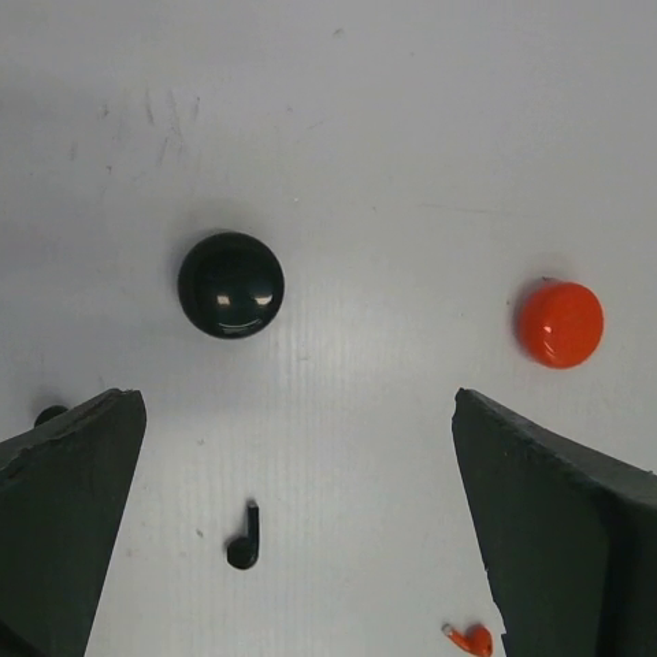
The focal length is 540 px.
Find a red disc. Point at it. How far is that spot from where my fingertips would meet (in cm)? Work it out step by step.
Where the fingertips would meet: at (293, 399), depth ~ 14.9 cm
Red disc: at (561, 315), depth ~ 29.0 cm
Ahead = object depth - fingertip depth = 29.0 - 14.9 = 14.1 cm
Right of the fingertips ~ 14.6 cm
Down from the fingertips ~ -2.8 cm
Straight-line distance = sqrt(ahead**2 + right**2 + down**2) = sqrt(14.1**2 + 14.6**2 + (-2.8)**2) = 20.5 cm
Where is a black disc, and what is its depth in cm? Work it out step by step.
Pixel: (230, 281)
Edges: (178, 286), (284, 286)
Span in the image = 284 - 178 = 106 px
Real span ~ 4.7 cm
Depth = focal length * real span / span in the image = 540 * 4.7 / 106 = 23.9 cm
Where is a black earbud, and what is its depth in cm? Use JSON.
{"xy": [242, 550], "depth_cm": 27.0}
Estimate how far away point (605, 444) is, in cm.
33.4
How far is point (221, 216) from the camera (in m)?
0.251
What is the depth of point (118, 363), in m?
0.247
